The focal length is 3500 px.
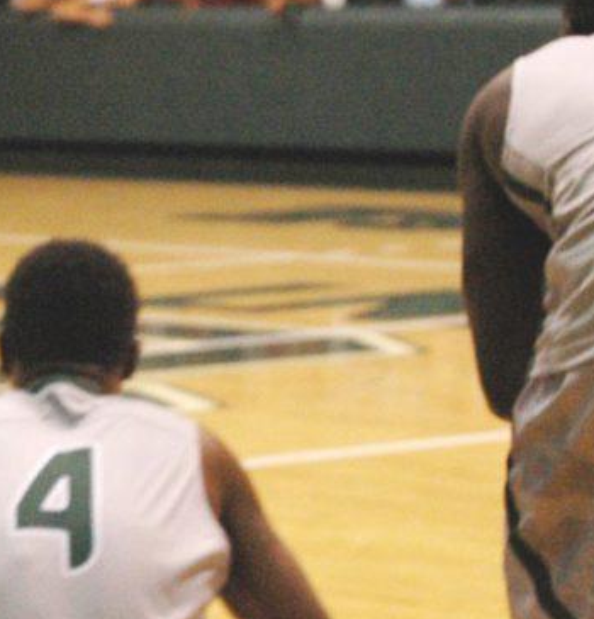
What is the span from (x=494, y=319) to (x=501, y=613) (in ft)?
11.7

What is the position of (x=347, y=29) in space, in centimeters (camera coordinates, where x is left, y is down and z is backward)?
(-28, -158, -1979)

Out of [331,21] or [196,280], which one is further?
[331,21]

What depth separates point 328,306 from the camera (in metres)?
13.5

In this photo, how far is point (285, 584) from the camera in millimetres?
3954

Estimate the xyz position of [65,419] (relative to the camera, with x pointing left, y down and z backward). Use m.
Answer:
(0.26, 0.12, -3.91)

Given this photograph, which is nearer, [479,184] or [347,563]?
[479,184]

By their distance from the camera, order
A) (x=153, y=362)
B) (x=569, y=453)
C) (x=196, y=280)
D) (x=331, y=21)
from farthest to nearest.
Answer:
(x=331, y=21) → (x=196, y=280) → (x=153, y=362) → (x=569, y=453)

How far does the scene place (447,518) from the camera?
28.3 ft

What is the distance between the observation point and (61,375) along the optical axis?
3.97 meters

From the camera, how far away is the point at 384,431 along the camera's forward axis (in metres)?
10.2

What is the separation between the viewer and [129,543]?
3.80 metres

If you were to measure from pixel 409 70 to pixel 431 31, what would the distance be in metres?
0.28

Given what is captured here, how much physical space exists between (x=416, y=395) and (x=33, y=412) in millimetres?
7029

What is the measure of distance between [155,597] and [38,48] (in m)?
17.8

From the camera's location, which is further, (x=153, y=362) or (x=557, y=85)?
(x=153, y=362)

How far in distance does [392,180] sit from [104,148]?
2590mm

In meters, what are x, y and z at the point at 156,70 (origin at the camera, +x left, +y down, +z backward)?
(0.83, -1.42, -20.75)

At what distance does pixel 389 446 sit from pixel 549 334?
20.0ft

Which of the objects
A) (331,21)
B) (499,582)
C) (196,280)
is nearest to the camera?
(499,582)

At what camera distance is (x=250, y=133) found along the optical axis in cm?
2034

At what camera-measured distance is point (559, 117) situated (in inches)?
151

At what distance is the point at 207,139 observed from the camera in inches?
810
